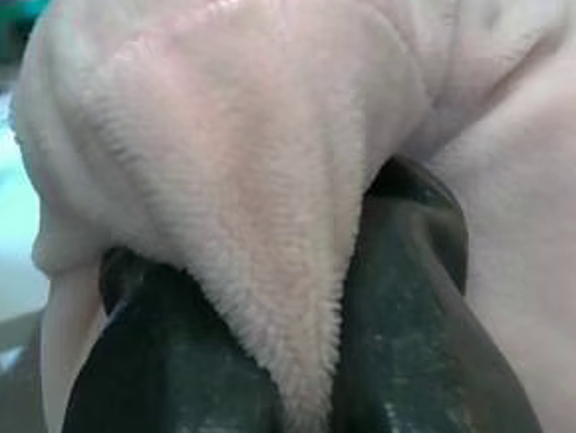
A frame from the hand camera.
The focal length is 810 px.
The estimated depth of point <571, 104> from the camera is 10.6 cm.
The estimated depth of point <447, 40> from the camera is 9.8 cm.
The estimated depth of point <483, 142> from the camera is 10.6 cm.
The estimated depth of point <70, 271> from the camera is 10.3 cm.
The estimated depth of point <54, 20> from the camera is 7.3 cm.
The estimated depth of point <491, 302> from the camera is 10.2 cm.
